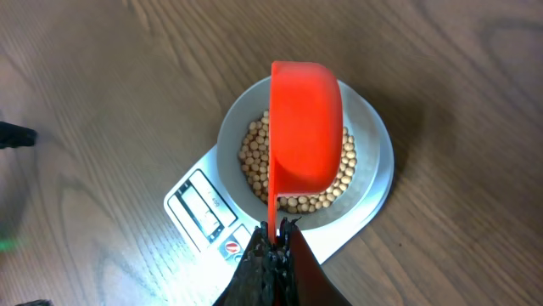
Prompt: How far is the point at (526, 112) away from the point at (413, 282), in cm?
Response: about 18.0 cm

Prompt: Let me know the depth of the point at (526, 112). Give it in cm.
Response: about 24.1 cm

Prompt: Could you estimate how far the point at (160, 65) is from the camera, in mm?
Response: about 347 mm

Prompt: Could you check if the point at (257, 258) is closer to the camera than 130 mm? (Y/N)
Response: Y

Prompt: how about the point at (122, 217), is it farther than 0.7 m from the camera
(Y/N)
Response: N

